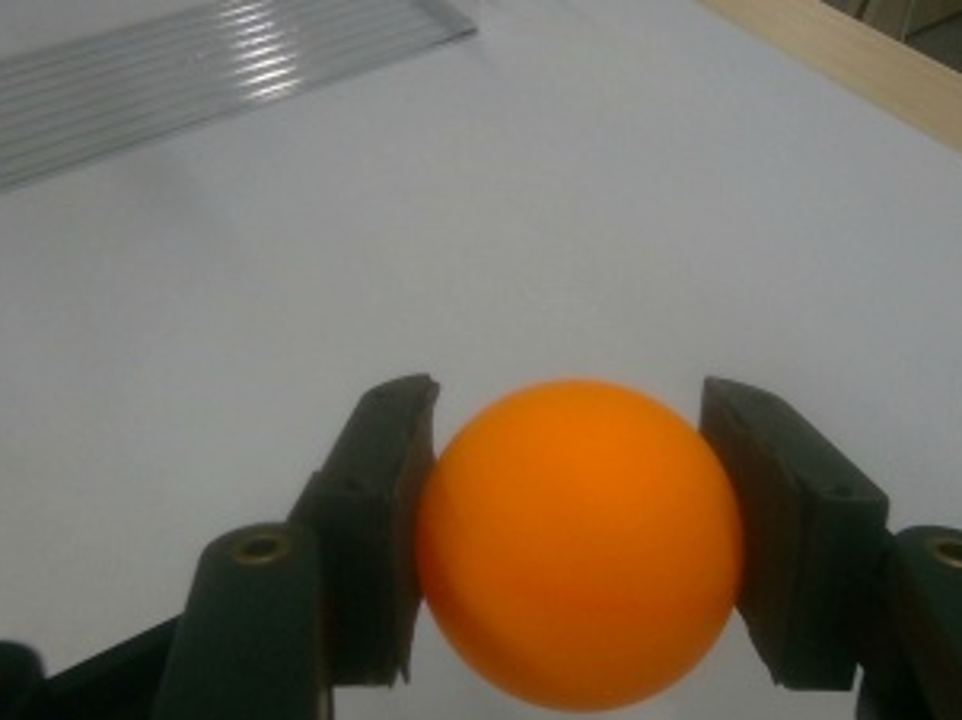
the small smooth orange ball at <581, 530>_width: 0.037 m.
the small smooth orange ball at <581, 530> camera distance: 0.073 m.
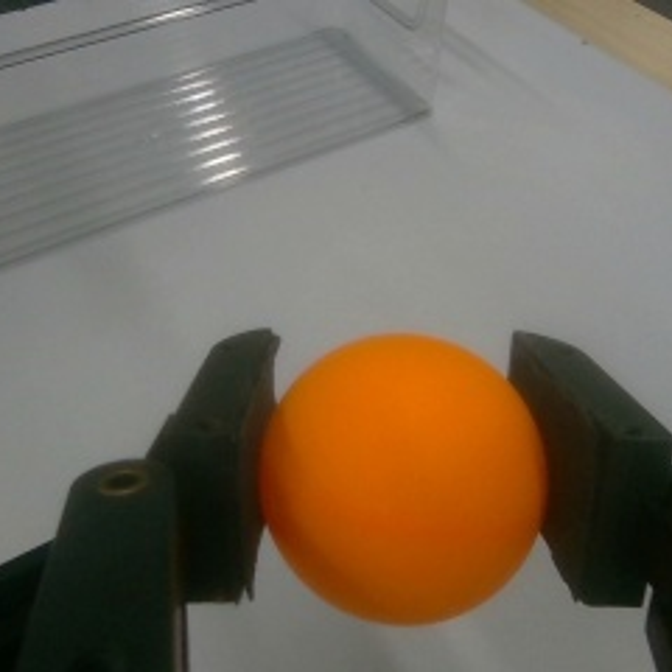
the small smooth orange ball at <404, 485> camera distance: 0.073 m.
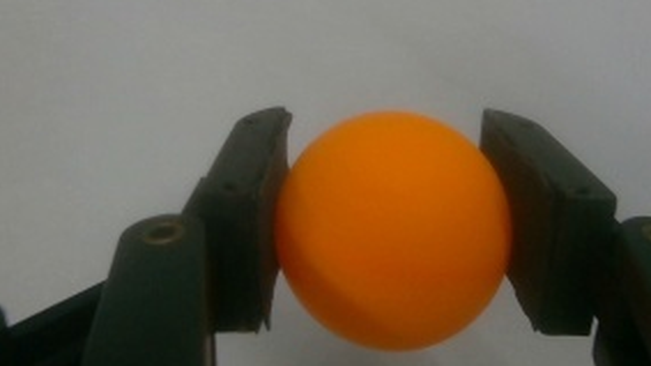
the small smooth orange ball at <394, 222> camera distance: 0.071 m.
